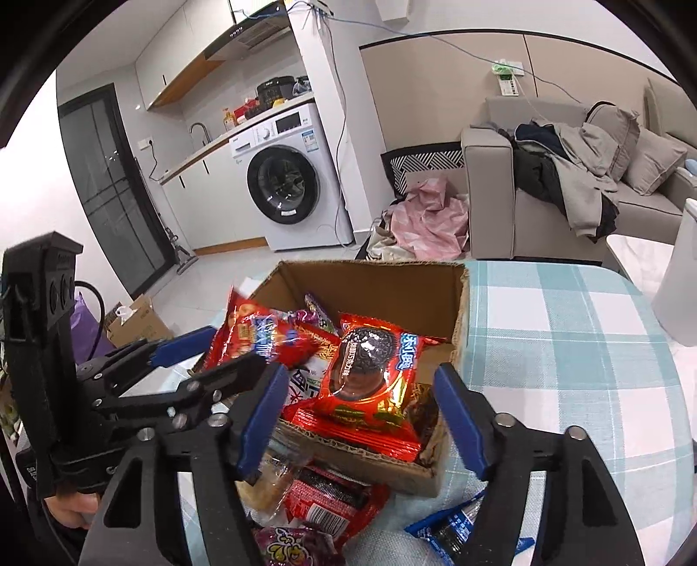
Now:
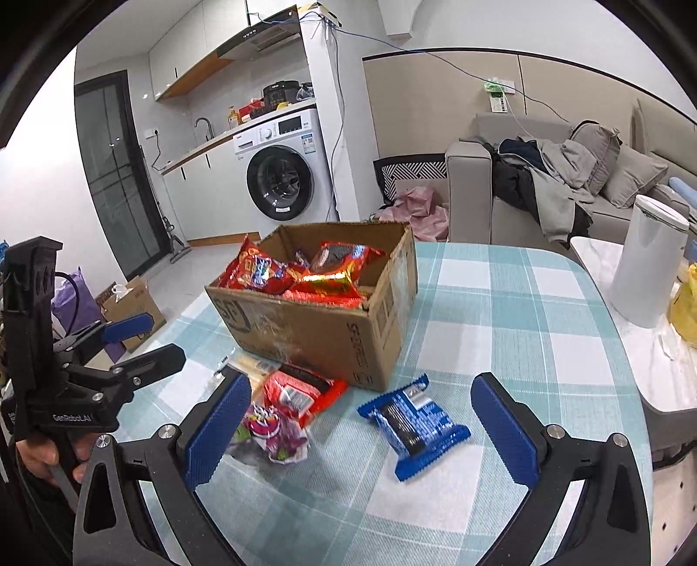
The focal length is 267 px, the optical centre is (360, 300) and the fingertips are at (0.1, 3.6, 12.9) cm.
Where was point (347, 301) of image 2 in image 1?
[396, 447]
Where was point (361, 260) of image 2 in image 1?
[414, 370]
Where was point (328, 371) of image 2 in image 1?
[363, 477]
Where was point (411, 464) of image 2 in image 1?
out of view
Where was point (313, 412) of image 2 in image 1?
[350, 533]
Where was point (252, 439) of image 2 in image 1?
out of view
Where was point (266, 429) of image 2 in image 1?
out of view
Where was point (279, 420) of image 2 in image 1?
[309, 555]
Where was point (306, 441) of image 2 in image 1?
out of view
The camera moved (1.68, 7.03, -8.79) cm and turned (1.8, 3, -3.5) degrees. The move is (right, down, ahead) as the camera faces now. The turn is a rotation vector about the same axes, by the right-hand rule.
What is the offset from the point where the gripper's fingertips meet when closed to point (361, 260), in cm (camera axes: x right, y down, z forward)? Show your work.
In image 1: (414, 370)
Lens distortion: small
Without the rotation = (414, 370) rotated by (-1.8, -3, 3.5) degrees = (395, 381)
Disparity in y = 381 - 260 = 121 px
Pixels from centre = 381 - 300 = 81 px
Depth = (focal length * move down - pixels from centre * move ahead) / disparity = (267 * 7.03 - 81 * (-8.79)) / 121 = (1877.01 - (-711.99)) / 121 = 2589 / 121 = 21.4 cm
Right of the camera = (x - centre x) * depth / focal length = (361 - 360) * 21.4 / 267 = 0.1 cm
Down from the camera = (y - centre y) * depth / focal length = (260 - 300) * 21.4 / 267 = -3.2 cm
From the fingertips = (right, down, depth) - fingertips = (0.1, -3.2, 21.4) - (0.1, 3.6, 12.9) = (0.0, -6.8, 8.5) cm
Between the fingers? no
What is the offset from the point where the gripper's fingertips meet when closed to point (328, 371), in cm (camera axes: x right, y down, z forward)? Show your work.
In image 1: (363, 477)
Lens distortion: too large to triangulate
Depth ~ 25.2 cm
Right of the camera = (x - centre x) * depth / focal length = (328 - 360) * 25.2 / 267 = -3.0 cm
Down from the camera = (y - centre y) * depth / focal length = (371 - 300) * 25.2 / 267 = 6.7 cm
From the fingertips = (right, down, depth) - fingertips = (-3.0, 6.7, 25.2) - (0.1, 3.6, 12.9) = (-3.1, 3.1, 12.3) cm
Between the fingers? no
